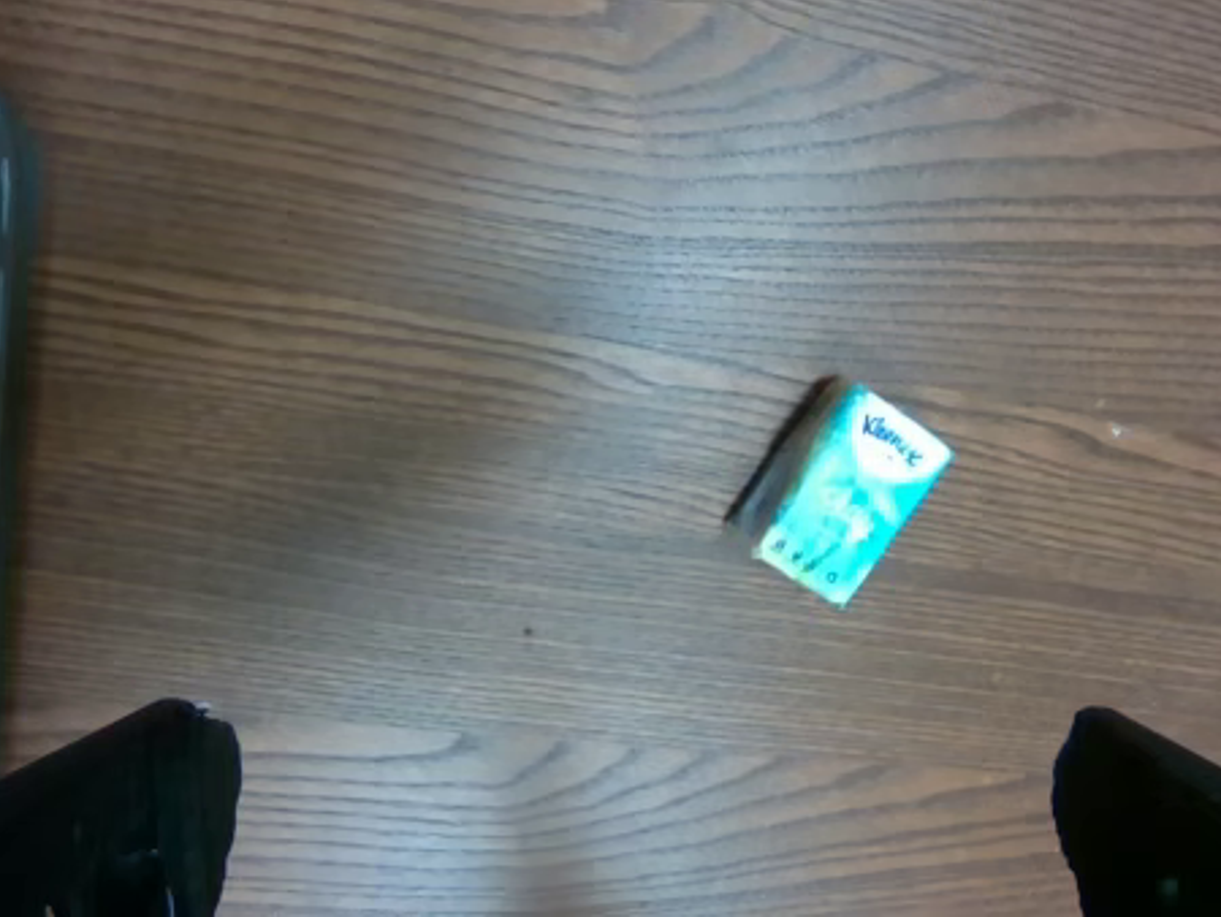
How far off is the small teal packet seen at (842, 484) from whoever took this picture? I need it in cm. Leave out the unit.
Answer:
32.4
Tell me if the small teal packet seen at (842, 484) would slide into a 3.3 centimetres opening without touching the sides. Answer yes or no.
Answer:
No.
